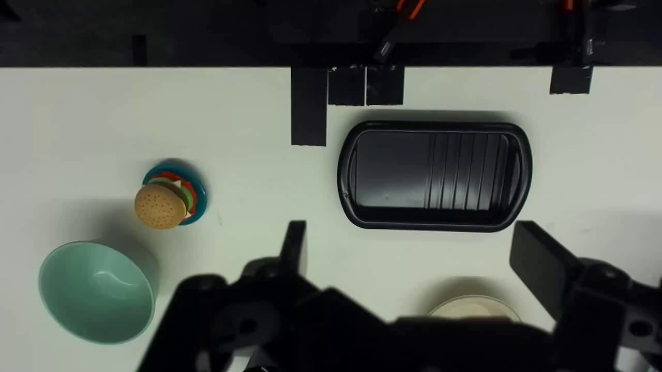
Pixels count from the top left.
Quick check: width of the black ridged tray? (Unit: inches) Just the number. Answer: 6.0
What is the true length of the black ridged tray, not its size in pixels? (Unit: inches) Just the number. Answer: 10.4
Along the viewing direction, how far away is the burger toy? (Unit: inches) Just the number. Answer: 20.3
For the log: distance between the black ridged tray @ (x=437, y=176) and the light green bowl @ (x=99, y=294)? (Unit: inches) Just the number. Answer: 21.9
